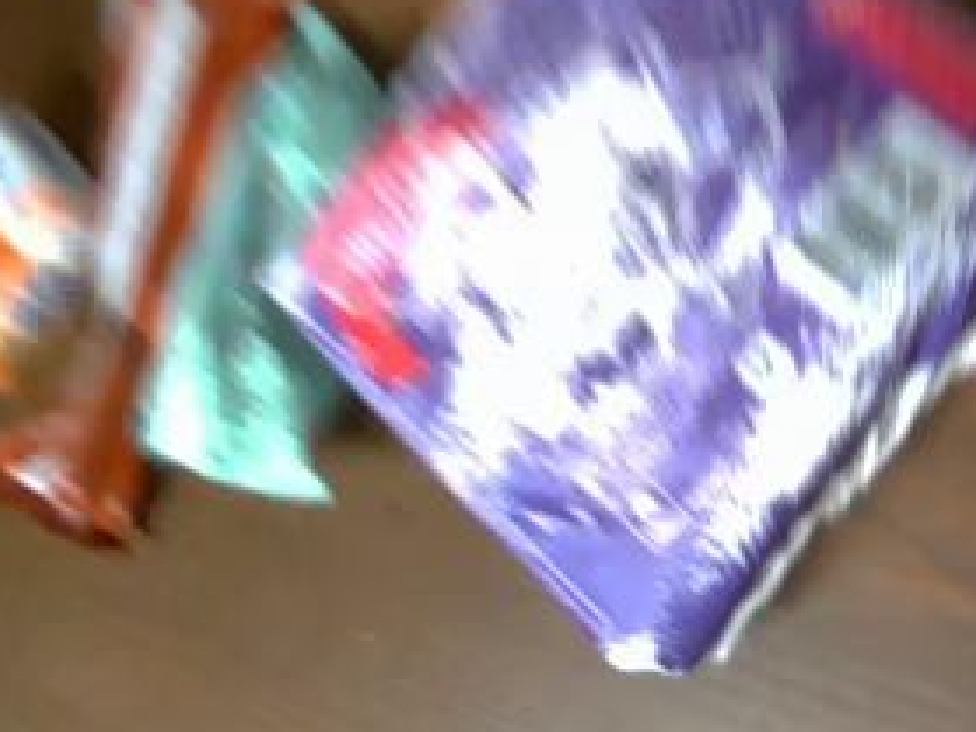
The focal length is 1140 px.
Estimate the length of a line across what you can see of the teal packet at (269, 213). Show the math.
Real size ≈ 13.0 cm
Edges: (232, 485), (298, 3)
Size in the image = √((298 - 232)² + (485 - 3)²) = 486 px
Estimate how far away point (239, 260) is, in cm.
27.1
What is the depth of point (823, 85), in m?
0.19
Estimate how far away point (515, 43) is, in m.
0.21
